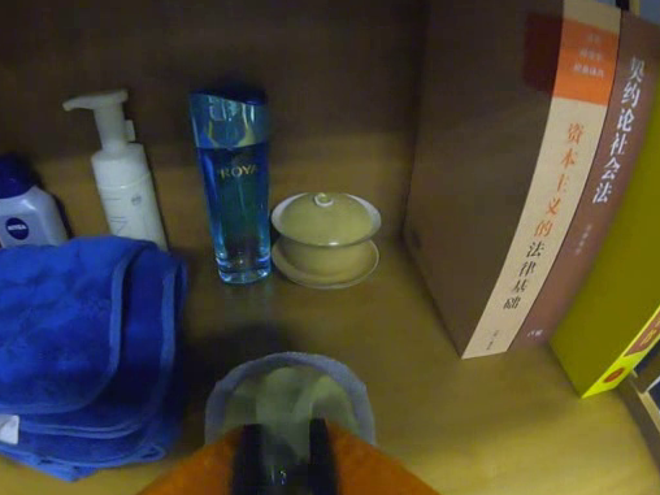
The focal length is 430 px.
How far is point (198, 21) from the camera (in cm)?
26.8
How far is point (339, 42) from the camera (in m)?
0.288
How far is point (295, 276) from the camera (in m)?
0.348
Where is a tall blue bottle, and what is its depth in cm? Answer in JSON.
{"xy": [229, 108], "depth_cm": 25.8}
